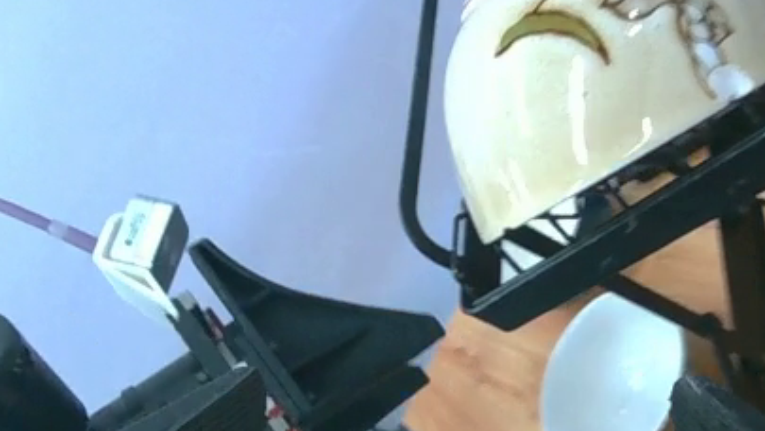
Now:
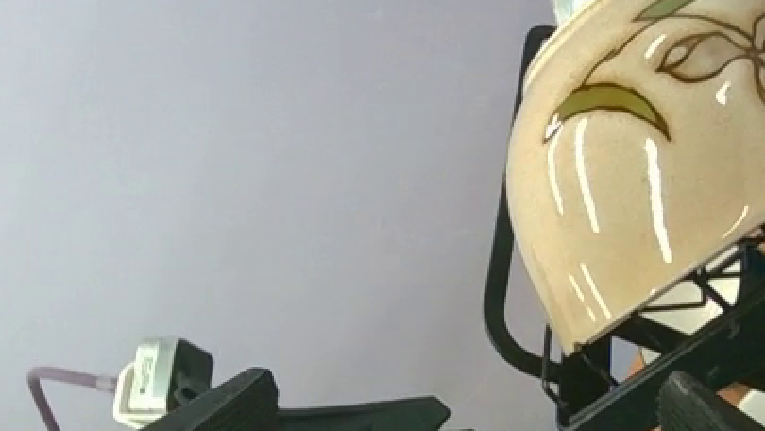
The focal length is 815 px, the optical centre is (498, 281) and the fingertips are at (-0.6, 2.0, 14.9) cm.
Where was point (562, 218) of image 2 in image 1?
[502, 120]
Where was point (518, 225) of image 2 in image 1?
[455, 124]
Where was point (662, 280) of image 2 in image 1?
[585, 179]
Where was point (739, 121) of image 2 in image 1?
[663, 54]
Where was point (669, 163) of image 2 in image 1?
[605, 83]
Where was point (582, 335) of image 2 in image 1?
[508, 222]
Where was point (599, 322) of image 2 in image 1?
[524, 211]
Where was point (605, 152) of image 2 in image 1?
[552, 68]
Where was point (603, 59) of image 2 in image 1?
out of view
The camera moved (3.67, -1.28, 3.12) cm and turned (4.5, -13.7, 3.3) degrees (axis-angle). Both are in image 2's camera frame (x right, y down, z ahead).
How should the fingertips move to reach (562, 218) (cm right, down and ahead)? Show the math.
In image 1: (502, 120)
Lens distortion: small
With the camera's turn undone = (502, 120) rotated by (-4.5, 13.7, -3.3) degrees = (692, 177)
Parallax in x = 692 - 562 = 130 px
Pixels from centre = 692 - 498 = 194 px
Depth = (focal length × move right - pixels from centre × move ahead) / parallax = (815 × 3.67 - 194 × 3.12) / 130 = (2991.05 - 605.28) / 130 = 2385.77 / 130 = 18.4 cm
Right of the camera = (x - centre x) × depth / focal length = (562 - 498) × 18.4 / 815 = 1.4 cm
Down from the camera = (y - centre y) × depth / focal length = (218 - 281) × 18.4 / 815 = -1.4 cm
From the fingertips = (right, down, depth) - fingertips = (1.4, -1.4, 18.4) - (-0.6, 2.0, 14.9) = (2.0, -3.4, 3.5) cm
Would the fingertips close on that exact spot? no
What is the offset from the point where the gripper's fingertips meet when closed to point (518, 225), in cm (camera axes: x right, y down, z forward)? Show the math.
In image 1: (455, 124)
Lens distortion: small
With the camera's turn undone = (455, 124) rotated by (-4.5, 13.7, -3.3) degrees = (644, 185)
Parallax in x = 644 - 518 = 126 px
Pixels from centre = 644 - 498 = 146 px
Depth = (focal length × move right - pixels from centre × move ahead) / parallax = (815 × 3.67 - 146 × 3.12) / 126 = (2991.05 - 455.52) / 126 = 2535.53 / 126 = 20.1 cm
Right of the camera = (x - centre x) × depth / focal length = (518 - 498) × 20.1 / 815 = 0.5 cm
Down from the camera = (y - centre y) × depth / focal length = (225 - 281) × 20.1 / 815 = -1.4 cm
From the fingertips = (right, down, depth) - fingertips = (0.5, -1.4, 20.1) - (-0.6, 2.0, 14.9) = (1.1, -3.4, 5.2) cm
Would the fingertips close on that exact spot? no
